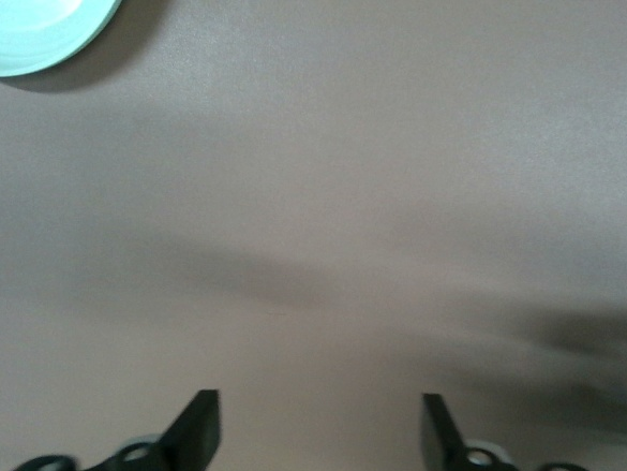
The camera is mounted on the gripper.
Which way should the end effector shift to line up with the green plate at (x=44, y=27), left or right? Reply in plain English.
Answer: To reach the green plate at (x=44, y=27), the hand has to go left.
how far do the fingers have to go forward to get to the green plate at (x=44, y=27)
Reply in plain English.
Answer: The approach-axis offset between the TCP and the green plate at (x=44, y=27) is 9.9 centimeters.
